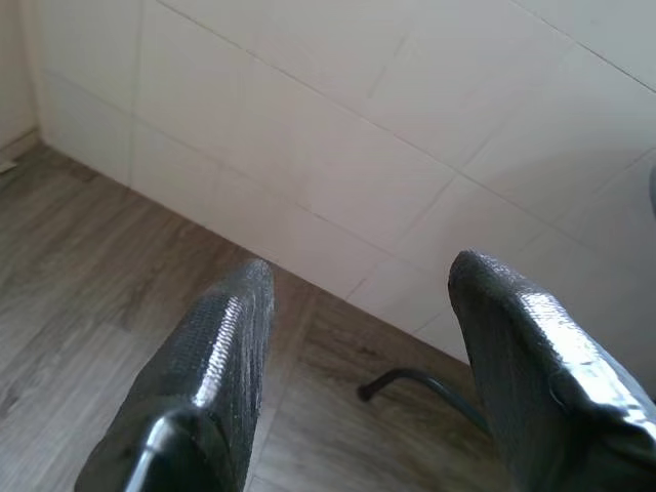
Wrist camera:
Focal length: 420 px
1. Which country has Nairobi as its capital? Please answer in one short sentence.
Nairobi is the capital of Kenya.
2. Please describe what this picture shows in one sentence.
Two dark, shiny gripper fingers extend over a wood-look floor beside a white tiled wall, with a thin, dark, curved tube-like object lying between them.
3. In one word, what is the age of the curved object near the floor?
Unknown
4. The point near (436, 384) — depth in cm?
73.9
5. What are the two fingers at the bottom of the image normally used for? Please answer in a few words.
Grasping and holding objects.
